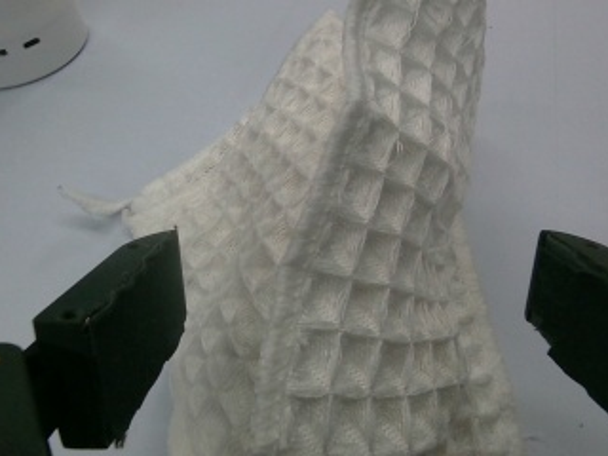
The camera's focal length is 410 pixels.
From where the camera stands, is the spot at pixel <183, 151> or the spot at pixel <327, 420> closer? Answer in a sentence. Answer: Comparing how far the spot at pixel <183, 151> and the spot at pixel <327, 420> are from the camera, the nearer is the spot at pixel <327, 420>.
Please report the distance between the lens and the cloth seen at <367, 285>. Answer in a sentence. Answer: Seen from the camera, the cloth seen at <367, 285> lies at a depth of 9.3cm.
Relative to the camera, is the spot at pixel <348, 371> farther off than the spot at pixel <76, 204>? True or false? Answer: false
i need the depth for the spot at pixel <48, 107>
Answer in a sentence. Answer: The spot at pixel <48, 107> lies at roughly 23.2cm from the camera.
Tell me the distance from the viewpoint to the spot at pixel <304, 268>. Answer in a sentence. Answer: The spot at pixel <304, 268> sits 8.7cm from the camera.
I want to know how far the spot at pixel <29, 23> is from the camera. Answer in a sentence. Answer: In camera coordinates, the spot at pixel <29, 23> has a depth of 22.9cm.
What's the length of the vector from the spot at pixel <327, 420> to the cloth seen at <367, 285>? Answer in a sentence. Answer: The direct distance between the spot at pixel <327, 420> and the cloth seen at <367, 285> works out to 2.9cm.
